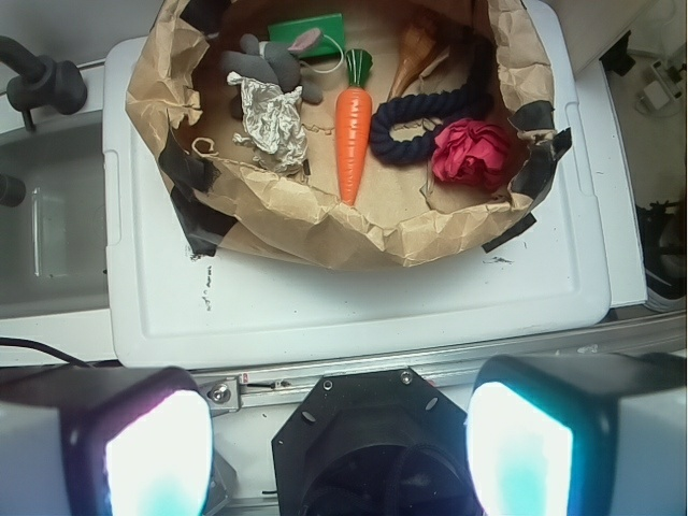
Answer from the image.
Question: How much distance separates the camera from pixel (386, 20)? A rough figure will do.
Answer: 29 centimeters

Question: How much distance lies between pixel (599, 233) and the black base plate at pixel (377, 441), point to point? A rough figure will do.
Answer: 26 centimeters

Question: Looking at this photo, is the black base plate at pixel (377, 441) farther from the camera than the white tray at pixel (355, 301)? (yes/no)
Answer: no

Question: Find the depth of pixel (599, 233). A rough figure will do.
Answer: 29 centimeters

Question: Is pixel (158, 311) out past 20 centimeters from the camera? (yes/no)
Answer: yes

